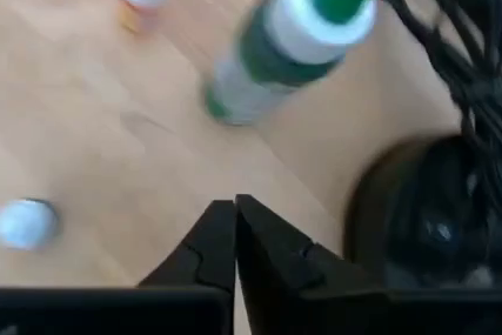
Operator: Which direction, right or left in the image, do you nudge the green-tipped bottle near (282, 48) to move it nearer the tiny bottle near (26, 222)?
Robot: left
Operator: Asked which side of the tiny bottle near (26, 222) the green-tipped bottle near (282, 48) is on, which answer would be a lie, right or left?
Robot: left
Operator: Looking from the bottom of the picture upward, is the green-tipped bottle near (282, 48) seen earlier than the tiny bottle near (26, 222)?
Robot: no
